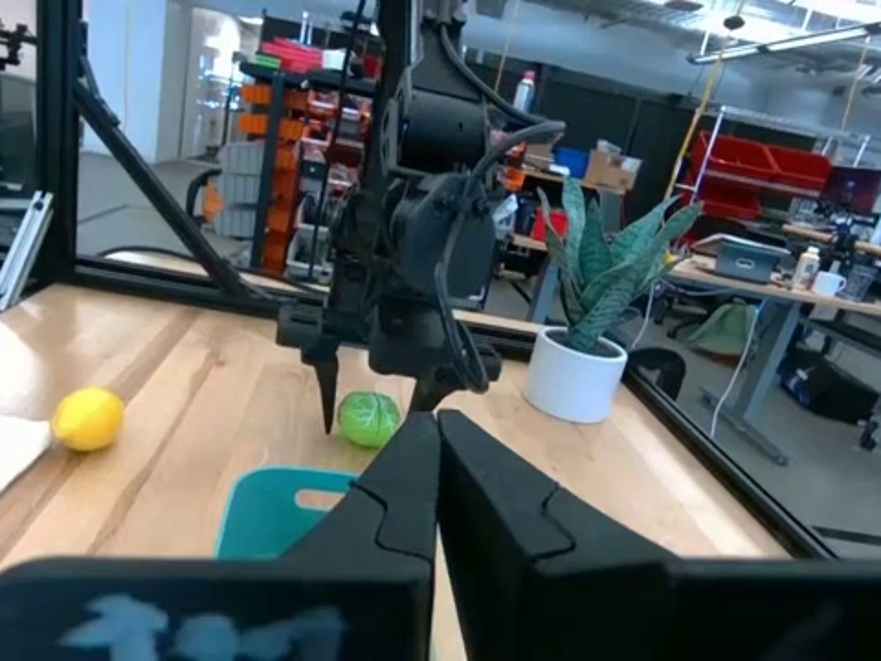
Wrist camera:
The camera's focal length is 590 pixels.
Is the lemon at (89, 414) beyond where the jaws end up after a 20 inches advance along their pointing direction?
No
How far forward, along the gripper's axis, is the green ball from the tips of the jaws (inches)? Digits only.
12.0
Would you need to slide right to line up with the green ball?
No
The lemon at (89, 414) sideways from the fingers: how far (inches)? Digits only. Count right as positive.
-7.6
